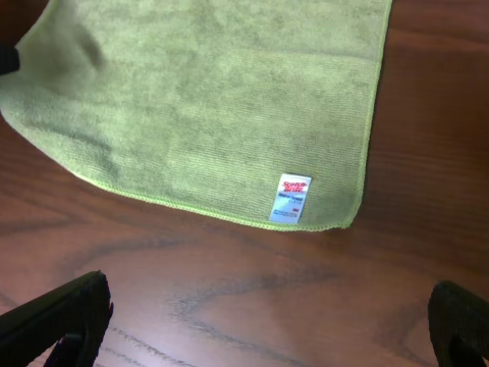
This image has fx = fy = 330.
I want to know the distance between the gripper fingertips and the lime-green cloth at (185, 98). No need to be exact.
21 centimeters
I want to know the distance between the gripper fingertips and the small white tag. No need to be exact.
15 centimeters
